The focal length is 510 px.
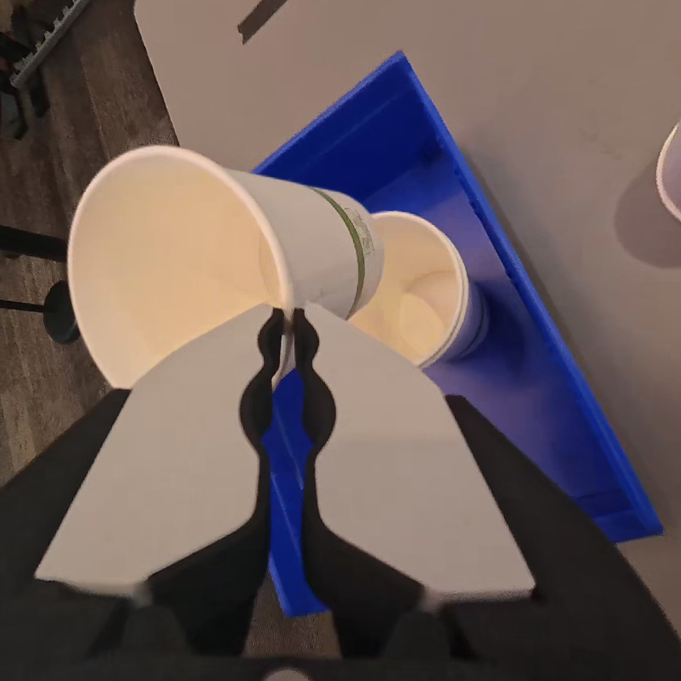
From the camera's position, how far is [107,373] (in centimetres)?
16.4

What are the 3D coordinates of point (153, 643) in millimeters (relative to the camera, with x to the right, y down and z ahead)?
(-21, 33, 54)

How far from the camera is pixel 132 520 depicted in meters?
0.068

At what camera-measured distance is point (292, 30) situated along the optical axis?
0.473 m

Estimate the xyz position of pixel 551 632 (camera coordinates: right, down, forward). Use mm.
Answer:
(24, 34, 61)

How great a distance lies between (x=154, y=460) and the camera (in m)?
0.077

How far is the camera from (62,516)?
0.220ft

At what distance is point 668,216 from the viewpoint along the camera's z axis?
0.329 meters

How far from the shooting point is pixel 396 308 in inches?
11.42

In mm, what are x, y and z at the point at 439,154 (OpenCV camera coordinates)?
(71, -139, 396)

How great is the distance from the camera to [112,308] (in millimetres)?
167

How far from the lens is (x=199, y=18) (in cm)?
53.5
